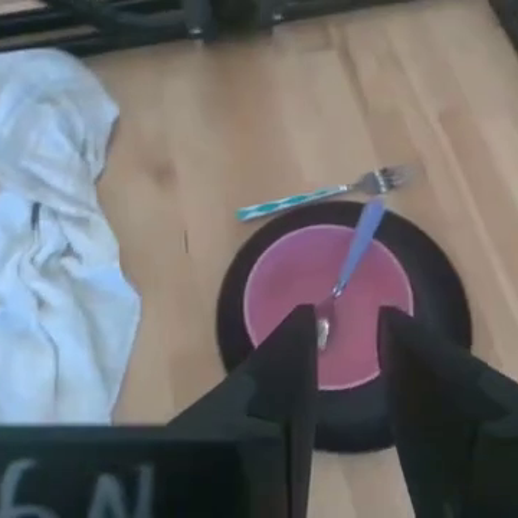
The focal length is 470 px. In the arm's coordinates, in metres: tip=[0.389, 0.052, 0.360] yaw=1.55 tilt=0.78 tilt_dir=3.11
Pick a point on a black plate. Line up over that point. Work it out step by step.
Black plate: at (353, 423)
Going straight down, the gripper lands at: (311, 434)
Error right in the picture ~ 0.037 m
Error up in the picture ~ 0.008 m
Picture right, in the arm's axes = (cos(yaw), sin(yaw)) = (cos(1.55), sin(1.55)) = (0.021, 1.000)
Picture up, in the arm's axes = (-sin(yaw), cos(yaw)) = (-1.000, 0.021)
Move = error right * picture right + error up * picture up = 0.037 * (0.021, 1.000) + 0.008 * (-1.000, 0.021) = (-0.007, 0.037) m
New position = tip + move = (0.389, 0.052) + (-0.007, 0.037) = (0.382, 0.089) m
Length of the move = sqrt((-0.007)**2 + 0.037**2) = 0.038 m
Lined up before the move (within 0.02 m)? 0.038 >= 0.02, so no
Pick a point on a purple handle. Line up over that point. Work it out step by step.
Purple handle: at (371, 213)
Going straight down, the gripper lands at: (311, 434)
Error right in the picture ~ 0.053 m
Error up in the picture ~ 0.186 m
Picture right, in the arm's axes = (cos(yaw), sin(yaw)) = (cos(1.55), sin(1.55)) = (0.021, 1.000)
Picture up, in the arm's axes = (-sin(yaw), cos(yaw)) = (-1.000, 0.021)
Move = error right * picture right + error up * picture up = 0.053 * (0.021, 1.000) + 0.186 * (-1.000, 0.021) = (-0.185, 0.057) m
New position = tip + move = (0.389, 0.052) + (-0.185, 0.057) = (0.204, 0.109) m
Length of the move = sqrt((-0.185)**2 + 0.057**2) = 0.194 m
Lined up before the move (within 0.02 m)? 0.194 >= 0.02, so no
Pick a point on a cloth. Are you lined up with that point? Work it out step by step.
Cloth: at (39, 297)
Going straight down, the gripper lands at: (311, 434)
Error right in the picture ~ -0.272 m
Error up in the picture ~ 0.124 m
Picture right, in the arm's axes = (cos(yaw), sin(yaw)) = (cos(1.55), sin(1.55)) = (0.021, 1.000)
Picture up, in the arm's axes = (-sin(yaw), cos(yaw)) = (-1.000, 0.021)
Move = error right * picture right + error up * picture up = -0.272 * (0.021, 1.000) + 0.124 * (-1.000, 0.021) = (-0.130, -0.269) m
New position = tip + move = (0.389, 0.052) + (-0.130, -0.269) = (0.259, -0.217) m
Length of the move = sqrt((-0.130)**2 + (-0.269)**2) = 0.299 m
Lined up (within 0.02 m)? 0.299 >= 0.02, so no
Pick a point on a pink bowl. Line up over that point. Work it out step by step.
Pink bowl: at (295, 268)
Going straight down, the gripper lands at: (311, 434)
Error right in the picture ~ -0.017 m
Error up in the picture ~ 0.153 m
Picture right, in the arm's axes = (cos(yaw), sin(yaw)) = (cos(1.55), sin(1.55)) = (0.021, 1.000)
Picture up, in the arm's axes = (-sin(yaw), cos(yaw)) = (-1.000, 0.021)
Move = error right * picture right + error up * picture up = -0.017 * (0.021, 1.000) + 0.153 * (-1.000, 0.021) = (-0.153, -0.014) m
New position = tip + move = (0.389, 0.052) + (-0.153, -0.014) = (0.236, 0.038) m
Length of the move = sqrt((-0.153)**2 + (-0.014)**2) = 0.154 m
Lined up before the move (within 0.02 m)? 0.154 >= 0.02, so no
